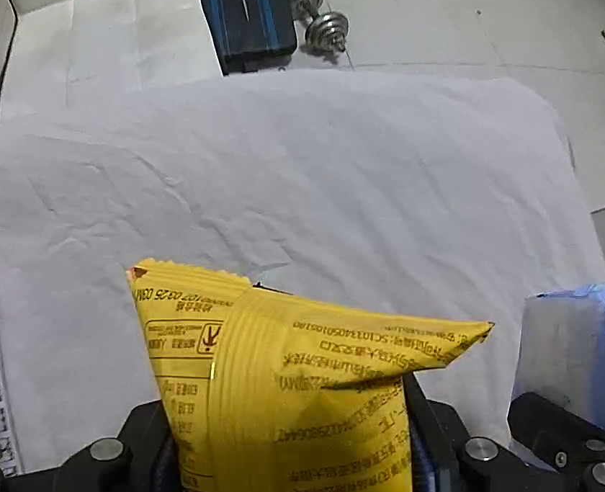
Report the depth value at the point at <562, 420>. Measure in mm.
About 119 mm.

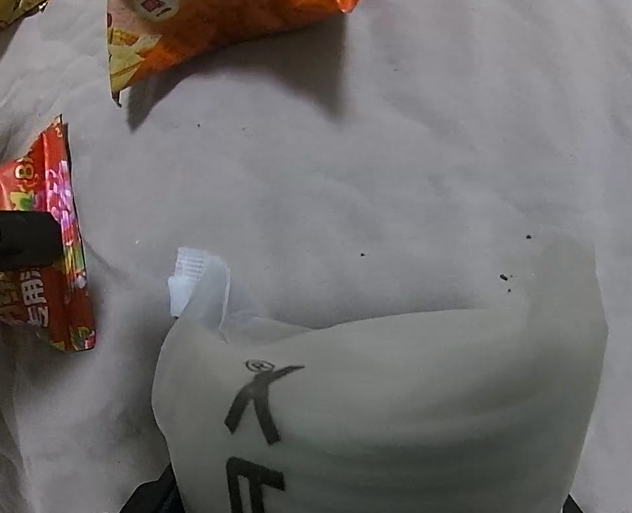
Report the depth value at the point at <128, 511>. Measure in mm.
About 69 mm.

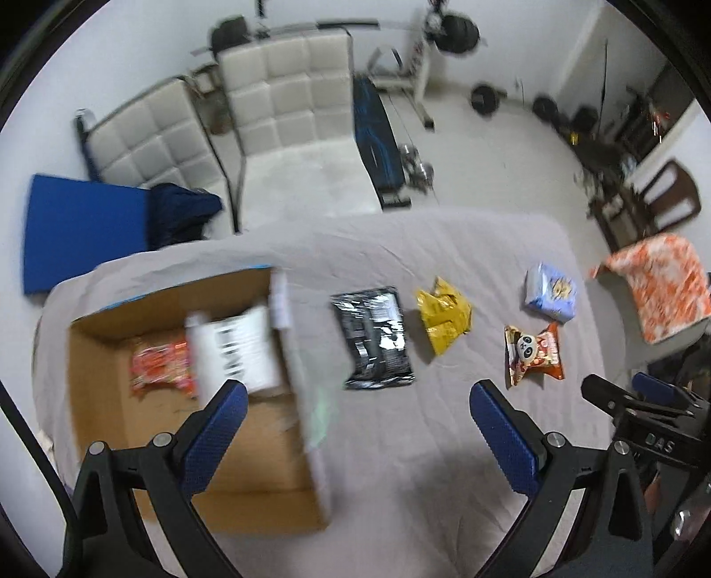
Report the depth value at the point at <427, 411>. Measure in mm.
About 315 mm.

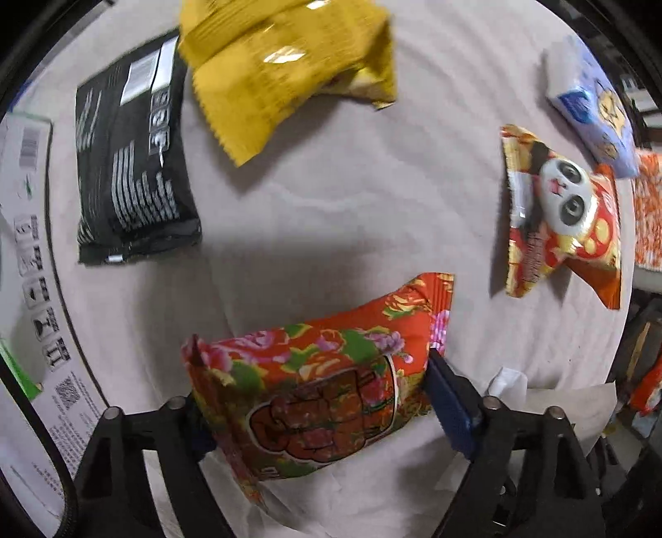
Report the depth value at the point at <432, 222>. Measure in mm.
About 90 mm.

